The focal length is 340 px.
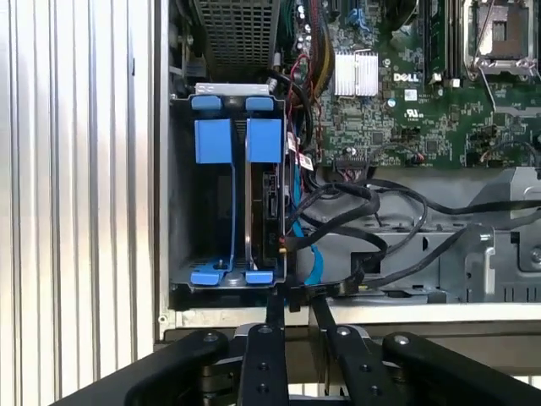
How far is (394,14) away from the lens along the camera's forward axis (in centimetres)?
30.6

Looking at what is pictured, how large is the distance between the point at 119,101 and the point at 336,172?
233 millimetres

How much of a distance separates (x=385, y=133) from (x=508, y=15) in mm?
183

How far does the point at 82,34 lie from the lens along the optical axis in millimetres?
338

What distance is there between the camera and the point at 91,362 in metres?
0.34

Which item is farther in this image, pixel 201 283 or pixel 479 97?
pixel 479 97

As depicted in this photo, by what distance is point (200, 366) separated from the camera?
0.304 ft

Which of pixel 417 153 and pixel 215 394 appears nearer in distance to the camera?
pixel 215 394

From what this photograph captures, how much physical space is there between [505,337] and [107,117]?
0.38m

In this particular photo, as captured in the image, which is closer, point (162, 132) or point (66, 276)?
point (162, 132)

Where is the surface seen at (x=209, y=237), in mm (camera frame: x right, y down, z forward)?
(-60, 30, 333)

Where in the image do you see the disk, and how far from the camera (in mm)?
[264,203], 208 mm

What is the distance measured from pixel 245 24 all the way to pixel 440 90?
22.4 centimetres

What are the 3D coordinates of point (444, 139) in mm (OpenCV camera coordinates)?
(184, -71, 350)

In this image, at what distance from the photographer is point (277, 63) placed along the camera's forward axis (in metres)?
0.33

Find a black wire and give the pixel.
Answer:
(346, 283)

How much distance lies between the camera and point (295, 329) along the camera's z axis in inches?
7.42

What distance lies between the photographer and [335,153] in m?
0.34

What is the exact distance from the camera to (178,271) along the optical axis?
211mm
